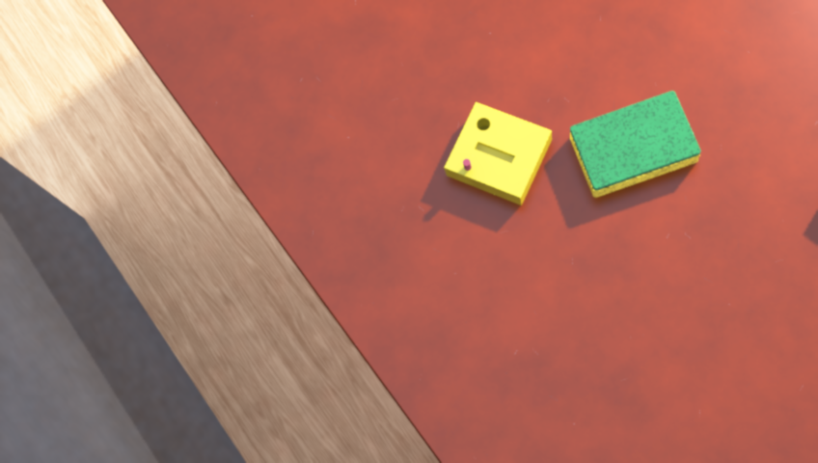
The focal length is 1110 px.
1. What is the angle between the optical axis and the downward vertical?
About 19 deg
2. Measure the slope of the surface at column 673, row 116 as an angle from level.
About 0 deg
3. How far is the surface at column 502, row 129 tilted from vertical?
About 90 deg
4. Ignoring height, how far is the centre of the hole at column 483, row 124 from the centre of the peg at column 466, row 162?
About 5.0 cm
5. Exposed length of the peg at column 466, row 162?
About 1.5 cm
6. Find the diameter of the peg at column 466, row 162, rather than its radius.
About 0.8 cm
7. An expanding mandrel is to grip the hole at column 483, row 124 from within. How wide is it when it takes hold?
About 1.5 cm
